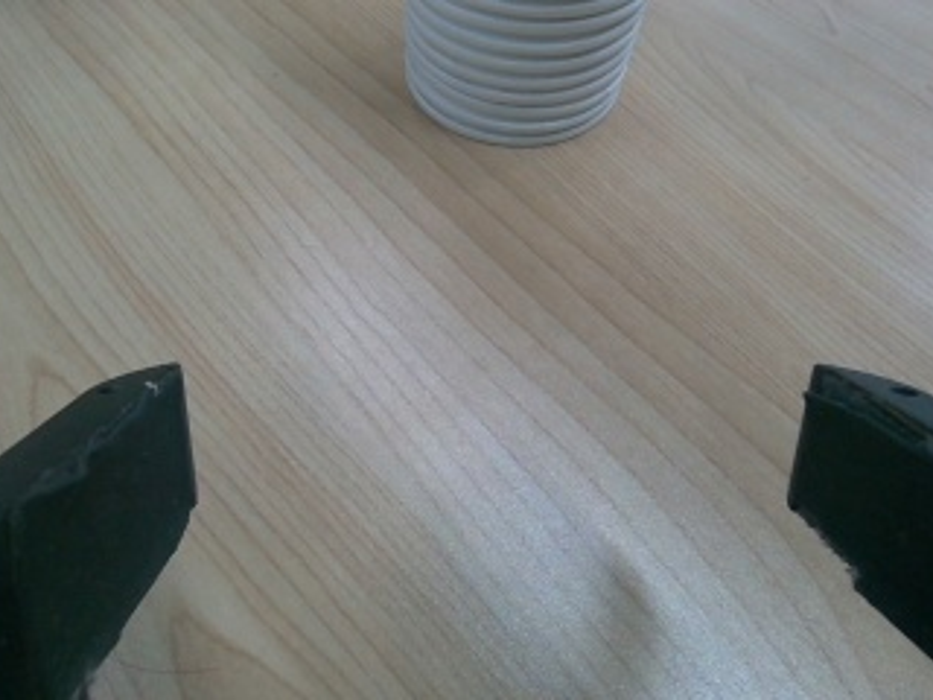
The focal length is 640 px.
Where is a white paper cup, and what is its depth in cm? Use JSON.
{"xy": [514, 62], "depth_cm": 17.2}
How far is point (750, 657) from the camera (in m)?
0.123
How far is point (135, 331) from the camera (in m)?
0.159
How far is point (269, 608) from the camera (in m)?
0.126
